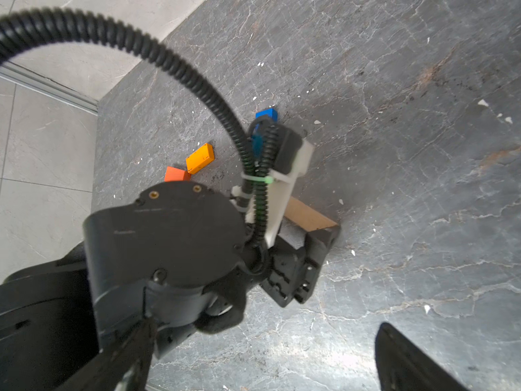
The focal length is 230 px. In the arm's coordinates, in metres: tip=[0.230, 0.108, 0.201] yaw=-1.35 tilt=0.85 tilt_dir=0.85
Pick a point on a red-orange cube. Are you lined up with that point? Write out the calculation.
Red-orange cube: pixel (178, 173)
Where the gripper would land if lowered straight down: (358, 280)
Offset right in the picture ≈ -0.308 m
Offset up in the picture ≈ 0.167 m
Picture right, in the arm's axes = (cos(yaw), sin(yaw)) = (cos(-1.35), sin(-1.35)) = (0.219, -0.976)
Picture up, in the arm's axes = (-sin(yaw), cos(yaw)) = (0.976, 0.219)
Move = offset right × picture right + offset up × picture up = -0.308 × (0.219, -0.976) + 0.167 × (0.976, 0.219) = (0.096, 0.337) m
New position = tip + move = (0.230, 0.108) + (0.096, 0.337) = (0.326, 0.445) m
Distance to move = √(0.096² + 0.337²) = 0.350 m
Lined up (within 0.02 m)? 0.350 ≥ 0.02, so no
